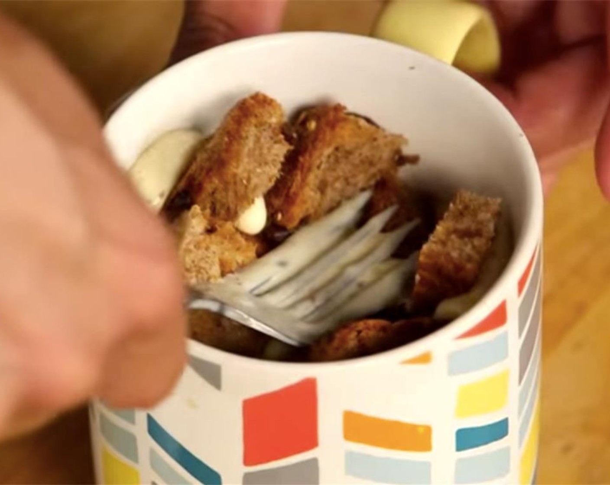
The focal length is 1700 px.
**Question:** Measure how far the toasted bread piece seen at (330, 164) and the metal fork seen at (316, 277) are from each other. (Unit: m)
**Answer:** 0.029 meters

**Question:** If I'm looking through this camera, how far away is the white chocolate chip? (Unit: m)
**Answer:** 0.335 meters

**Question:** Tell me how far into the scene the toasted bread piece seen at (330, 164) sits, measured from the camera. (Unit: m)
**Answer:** 0.346 meters

